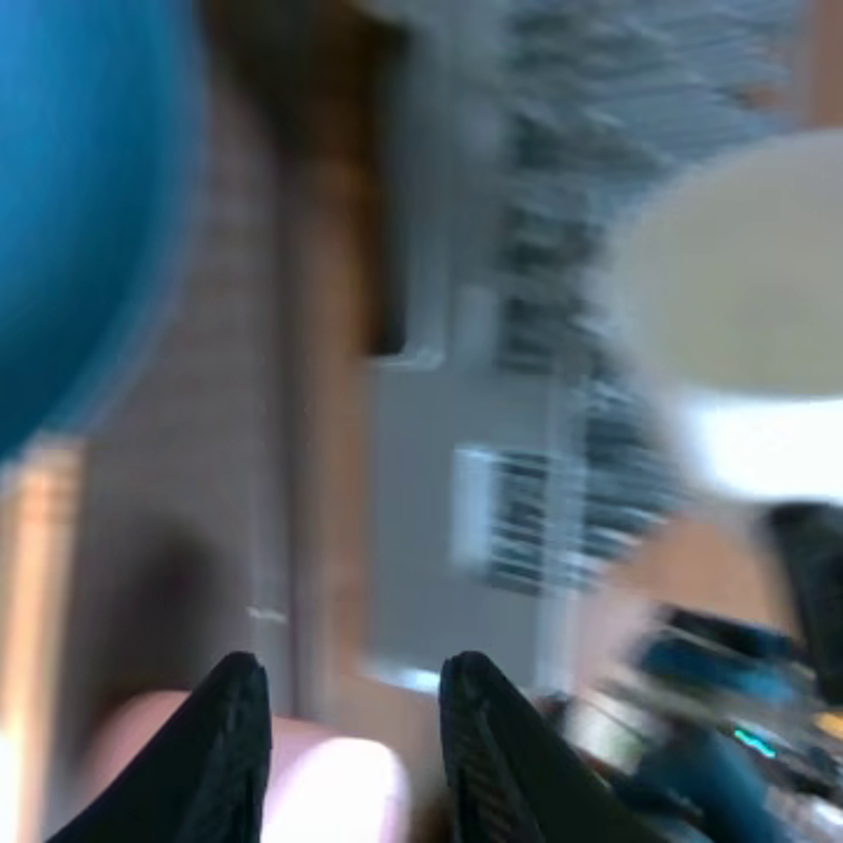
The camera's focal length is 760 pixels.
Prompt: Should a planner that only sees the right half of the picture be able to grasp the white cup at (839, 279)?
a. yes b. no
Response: a

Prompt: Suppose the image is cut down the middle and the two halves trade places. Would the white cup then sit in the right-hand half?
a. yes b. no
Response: b

